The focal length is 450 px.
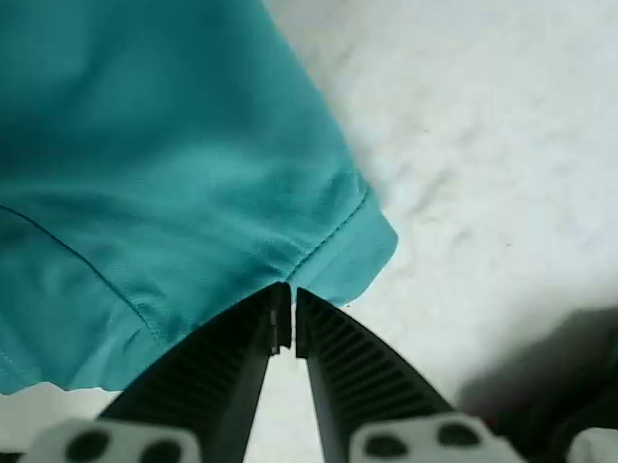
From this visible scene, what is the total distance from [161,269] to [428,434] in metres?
0.13

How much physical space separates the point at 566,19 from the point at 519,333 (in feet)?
0.40

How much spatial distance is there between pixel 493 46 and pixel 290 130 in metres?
0.07

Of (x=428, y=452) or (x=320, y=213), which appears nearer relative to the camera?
(x=428, y=452)

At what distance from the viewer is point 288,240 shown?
171mm

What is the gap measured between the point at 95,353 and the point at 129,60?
123 mm

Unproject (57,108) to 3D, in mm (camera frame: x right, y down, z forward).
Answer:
(-88, -43, 160)

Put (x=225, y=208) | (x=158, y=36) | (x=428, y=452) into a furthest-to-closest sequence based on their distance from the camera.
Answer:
1. (x=225, y=208)
2. (x=158, y=36)
3. (x=428, y=452)

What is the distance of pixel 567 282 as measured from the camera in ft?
0.59

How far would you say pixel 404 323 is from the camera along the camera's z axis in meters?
0.19

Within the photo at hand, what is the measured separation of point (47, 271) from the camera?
18.3 centimetres

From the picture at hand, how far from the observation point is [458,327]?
0.632 feet

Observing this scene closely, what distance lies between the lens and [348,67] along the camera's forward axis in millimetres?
153

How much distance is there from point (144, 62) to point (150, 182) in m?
0.04

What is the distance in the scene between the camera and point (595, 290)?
0.18m

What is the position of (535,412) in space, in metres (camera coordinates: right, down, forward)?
(0.094, 0.075, 0.187)

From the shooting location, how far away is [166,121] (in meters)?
0.16

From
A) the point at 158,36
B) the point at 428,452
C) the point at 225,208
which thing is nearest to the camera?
the point at 428,452

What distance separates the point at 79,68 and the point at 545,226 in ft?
0.58

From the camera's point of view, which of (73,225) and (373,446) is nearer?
(373,446)

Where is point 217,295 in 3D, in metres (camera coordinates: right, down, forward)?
(-0.037, 0.026, 0.184)

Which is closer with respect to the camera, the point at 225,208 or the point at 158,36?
the point at 158,36

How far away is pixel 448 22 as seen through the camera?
0.15 metres
